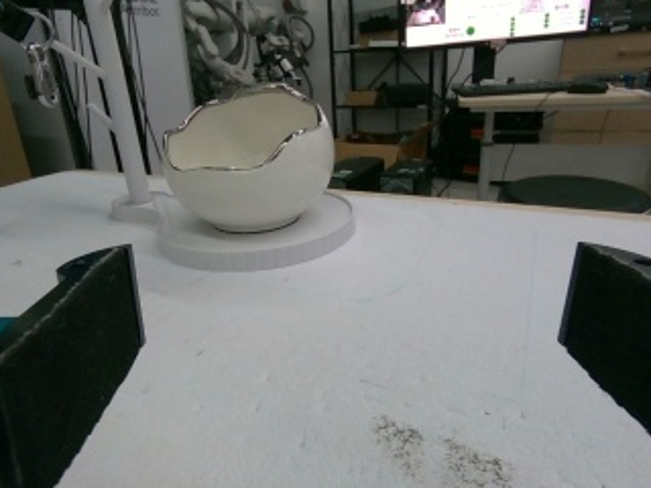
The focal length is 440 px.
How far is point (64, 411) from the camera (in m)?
0.064
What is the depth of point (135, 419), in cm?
18.6
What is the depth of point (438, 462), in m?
0.157
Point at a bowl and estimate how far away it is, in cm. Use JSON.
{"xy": [247, 151], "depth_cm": 39.5}
